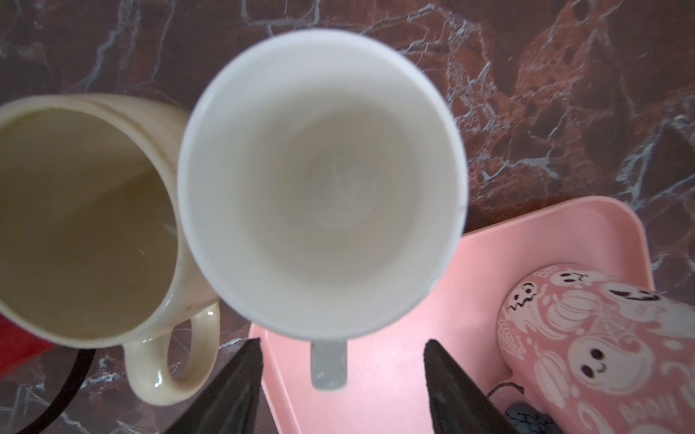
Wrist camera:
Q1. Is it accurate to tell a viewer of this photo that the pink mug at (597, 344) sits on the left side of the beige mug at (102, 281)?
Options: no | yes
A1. no

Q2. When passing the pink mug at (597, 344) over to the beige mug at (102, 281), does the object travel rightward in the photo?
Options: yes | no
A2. no

